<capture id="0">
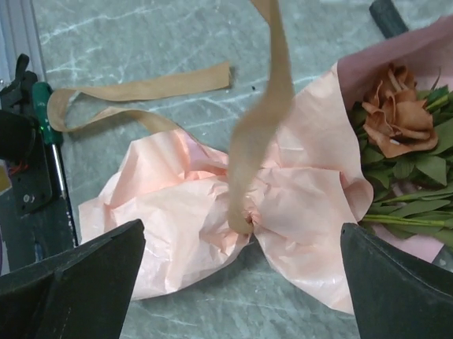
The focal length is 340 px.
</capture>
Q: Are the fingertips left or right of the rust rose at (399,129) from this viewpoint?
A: Left
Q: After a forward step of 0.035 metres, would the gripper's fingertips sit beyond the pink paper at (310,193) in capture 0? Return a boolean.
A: False
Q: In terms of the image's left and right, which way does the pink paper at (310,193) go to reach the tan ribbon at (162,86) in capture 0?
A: Left
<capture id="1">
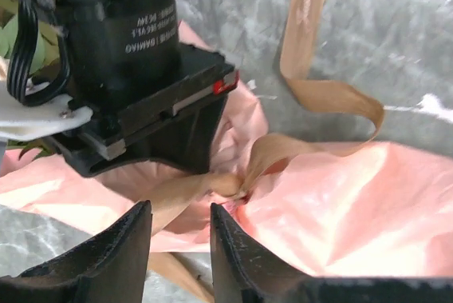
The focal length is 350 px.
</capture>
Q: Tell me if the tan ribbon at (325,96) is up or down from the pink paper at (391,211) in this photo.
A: Up
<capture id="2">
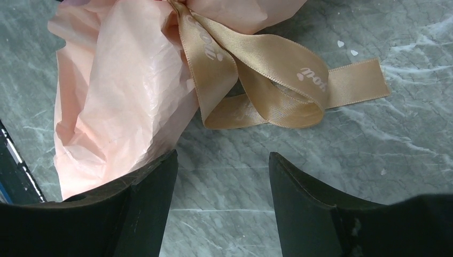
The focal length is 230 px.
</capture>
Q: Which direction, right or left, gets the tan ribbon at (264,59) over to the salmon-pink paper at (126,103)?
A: Left
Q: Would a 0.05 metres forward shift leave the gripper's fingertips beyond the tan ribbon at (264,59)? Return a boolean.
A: True
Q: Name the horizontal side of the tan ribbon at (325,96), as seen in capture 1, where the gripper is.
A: Left
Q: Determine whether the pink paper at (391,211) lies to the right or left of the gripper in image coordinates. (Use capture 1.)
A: Right
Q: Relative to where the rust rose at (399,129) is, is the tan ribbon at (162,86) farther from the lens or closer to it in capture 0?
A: Farther
